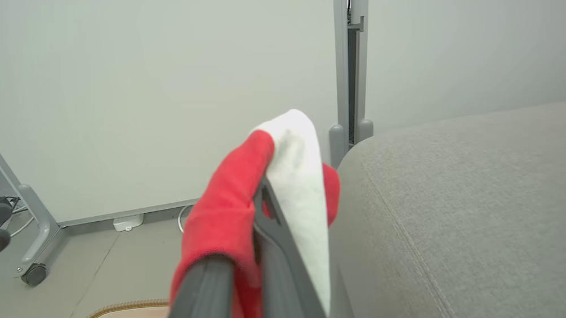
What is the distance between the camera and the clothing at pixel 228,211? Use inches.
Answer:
The clothing at pixel 228,211 sits about 2.7 in away.
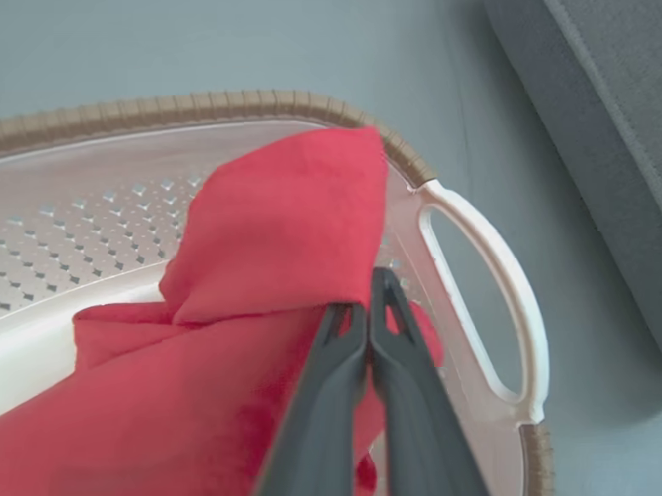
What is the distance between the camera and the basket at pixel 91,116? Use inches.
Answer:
The basket at pixel 91,116 sits about 6.3 in away.
